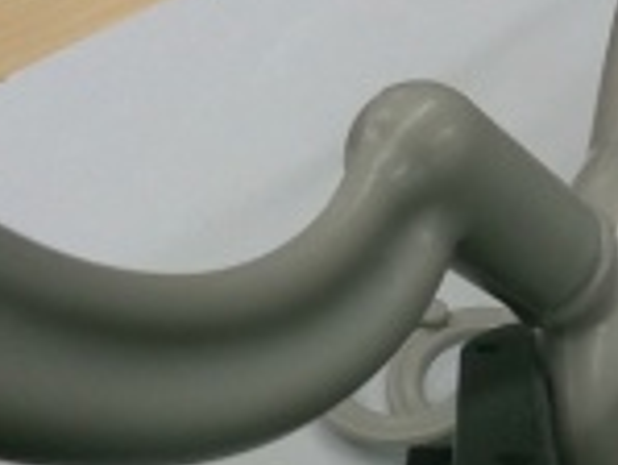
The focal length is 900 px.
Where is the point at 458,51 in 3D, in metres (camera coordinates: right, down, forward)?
(0.073, -0.087, 0.440)

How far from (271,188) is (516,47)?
0.146 metres

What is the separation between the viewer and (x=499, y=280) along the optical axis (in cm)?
8.5

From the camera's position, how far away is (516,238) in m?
0.082

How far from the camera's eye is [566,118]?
40.1 cm

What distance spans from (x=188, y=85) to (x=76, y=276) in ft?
1.245

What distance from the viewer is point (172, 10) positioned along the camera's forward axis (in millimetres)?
474

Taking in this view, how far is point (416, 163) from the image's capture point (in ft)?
0.242

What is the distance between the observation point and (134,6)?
50.8 cm

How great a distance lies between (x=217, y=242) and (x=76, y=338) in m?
0.305

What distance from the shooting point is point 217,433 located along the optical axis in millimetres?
66

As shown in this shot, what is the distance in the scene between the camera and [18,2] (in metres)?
0.518

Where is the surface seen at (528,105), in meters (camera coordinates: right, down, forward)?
(0.101, -0.058, 0.409)

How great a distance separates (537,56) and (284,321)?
39.2cm

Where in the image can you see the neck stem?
[591, 442]
